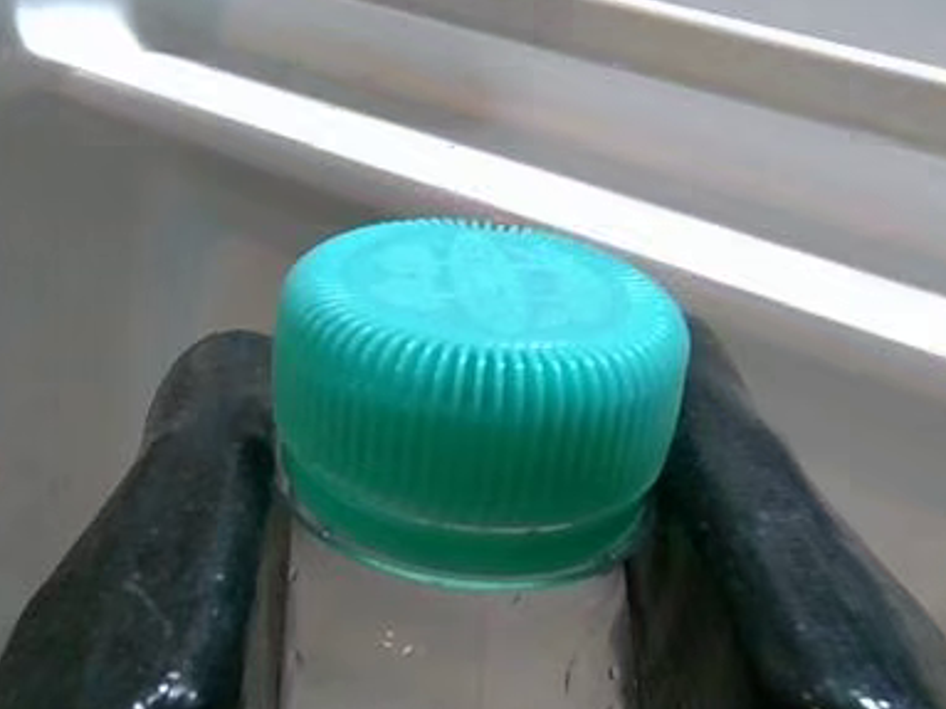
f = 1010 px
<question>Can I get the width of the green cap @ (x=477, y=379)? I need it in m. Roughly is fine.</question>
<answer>Around 0.03 meters across.</answer>
